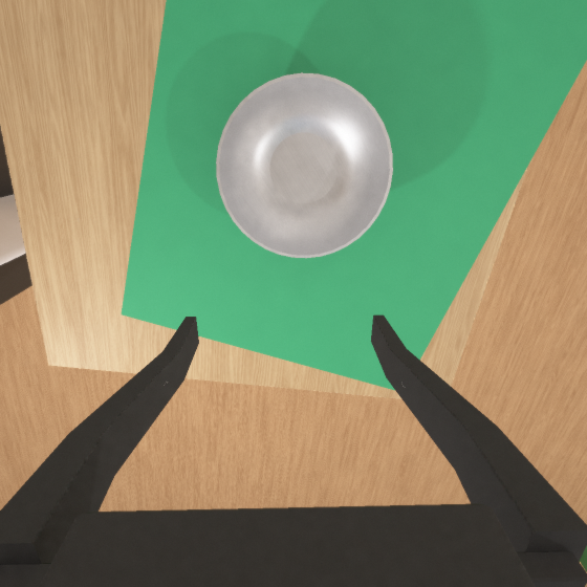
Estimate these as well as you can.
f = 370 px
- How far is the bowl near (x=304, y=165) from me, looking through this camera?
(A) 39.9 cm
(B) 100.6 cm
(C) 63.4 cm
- (A)
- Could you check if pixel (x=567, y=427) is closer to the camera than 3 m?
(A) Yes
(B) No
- (A)
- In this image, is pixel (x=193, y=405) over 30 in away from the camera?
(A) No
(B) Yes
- (B)
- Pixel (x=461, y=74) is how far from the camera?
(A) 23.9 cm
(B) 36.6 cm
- (B)
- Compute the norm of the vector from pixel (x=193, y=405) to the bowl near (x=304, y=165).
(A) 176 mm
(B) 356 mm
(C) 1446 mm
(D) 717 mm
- (C)
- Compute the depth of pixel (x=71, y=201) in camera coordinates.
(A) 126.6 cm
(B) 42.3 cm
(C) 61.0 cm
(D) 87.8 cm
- (B)
